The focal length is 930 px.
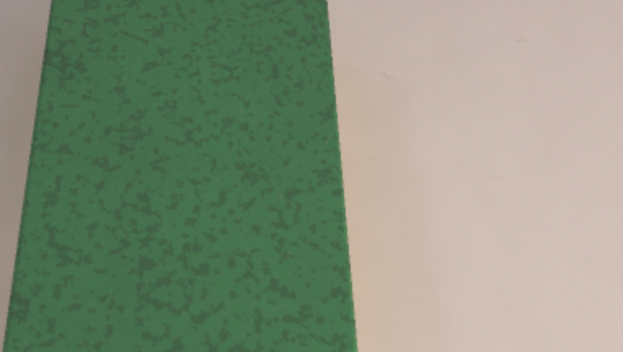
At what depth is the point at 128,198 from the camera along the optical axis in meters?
0.21

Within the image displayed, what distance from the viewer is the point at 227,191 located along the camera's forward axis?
0.22m

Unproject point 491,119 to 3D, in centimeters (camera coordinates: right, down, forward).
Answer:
(5.4, -1.7, 27.7)

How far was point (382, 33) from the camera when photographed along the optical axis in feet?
0.95

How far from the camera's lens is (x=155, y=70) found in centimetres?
23.3

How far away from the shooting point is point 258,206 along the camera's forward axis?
216 millimetres

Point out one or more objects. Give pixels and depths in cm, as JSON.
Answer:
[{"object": "sponge", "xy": [181, 204], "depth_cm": 21.3}]

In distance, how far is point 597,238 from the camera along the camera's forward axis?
258 millimetres

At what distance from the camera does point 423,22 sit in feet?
0.97

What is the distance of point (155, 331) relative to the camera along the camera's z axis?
195 mm

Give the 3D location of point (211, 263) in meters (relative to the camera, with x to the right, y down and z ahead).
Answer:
(-0.022, 0.019, 0.206)
